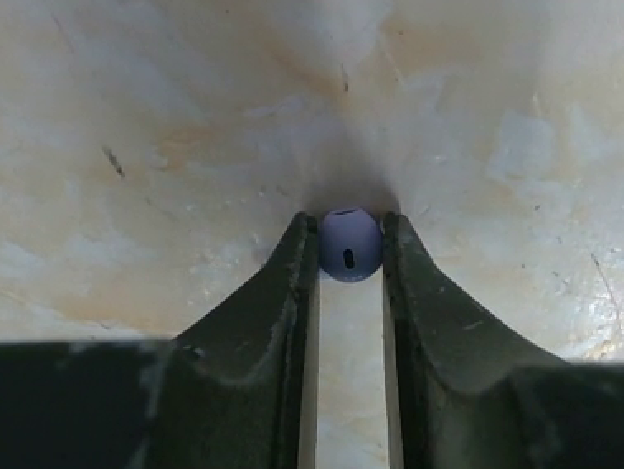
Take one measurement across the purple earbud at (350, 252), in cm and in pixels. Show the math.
Physical size: about 1.6 cm
Edge pixels: (350, 208), (350, 281)
Apparent size = 281 - 208 = 73 px
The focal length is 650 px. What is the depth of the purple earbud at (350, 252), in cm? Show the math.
Distance from the camera = focal length * physical size / apparent size = 650 * 1.6 / 73 = 14.2 cm
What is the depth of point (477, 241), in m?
0.152
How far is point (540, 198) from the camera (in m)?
0.144
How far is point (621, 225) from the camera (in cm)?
14.7
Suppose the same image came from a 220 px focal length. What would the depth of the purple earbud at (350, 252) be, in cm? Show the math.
Distance from the camera = focal length * physical size / apparent size = 220 * 1.6 / 73 = 4.8 cm
